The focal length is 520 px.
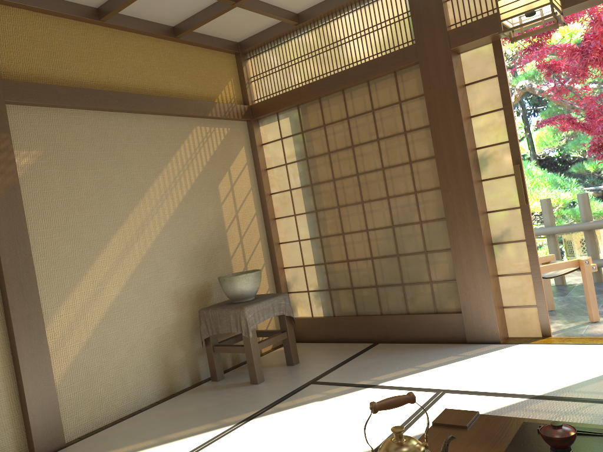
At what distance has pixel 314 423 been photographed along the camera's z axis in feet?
9.75

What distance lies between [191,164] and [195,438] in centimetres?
234

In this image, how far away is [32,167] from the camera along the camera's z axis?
3454mm

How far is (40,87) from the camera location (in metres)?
3.49

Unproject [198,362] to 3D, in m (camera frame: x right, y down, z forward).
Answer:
(-0.85, 1.13, 4.31)

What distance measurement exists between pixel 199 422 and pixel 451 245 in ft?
7.33

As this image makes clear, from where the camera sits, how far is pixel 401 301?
4464 mm

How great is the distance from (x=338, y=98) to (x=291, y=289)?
1.90 meters

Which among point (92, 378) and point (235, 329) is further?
point (235, 329)

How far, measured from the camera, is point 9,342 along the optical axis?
10.5 feet

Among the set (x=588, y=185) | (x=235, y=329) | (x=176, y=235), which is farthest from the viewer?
(x=588, y=185)

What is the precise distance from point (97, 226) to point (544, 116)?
26.6ft

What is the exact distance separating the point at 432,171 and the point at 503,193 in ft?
1.83

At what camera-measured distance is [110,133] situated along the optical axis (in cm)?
395

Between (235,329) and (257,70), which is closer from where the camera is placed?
(235,329)

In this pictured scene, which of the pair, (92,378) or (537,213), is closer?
(92,378)

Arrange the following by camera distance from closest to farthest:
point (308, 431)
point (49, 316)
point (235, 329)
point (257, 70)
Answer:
1. point (308, 431)
2. point (49, 316)
3. point (235, 329)
4. point (257, 70)

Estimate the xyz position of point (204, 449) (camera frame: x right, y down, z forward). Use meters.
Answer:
(-0.53, 1.23, 2.88)

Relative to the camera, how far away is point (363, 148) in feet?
14.8

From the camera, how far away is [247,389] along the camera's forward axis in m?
3.84

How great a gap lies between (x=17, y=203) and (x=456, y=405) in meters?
2.89

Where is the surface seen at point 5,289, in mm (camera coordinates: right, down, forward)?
(-1789, 386, 3158)

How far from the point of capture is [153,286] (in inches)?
160
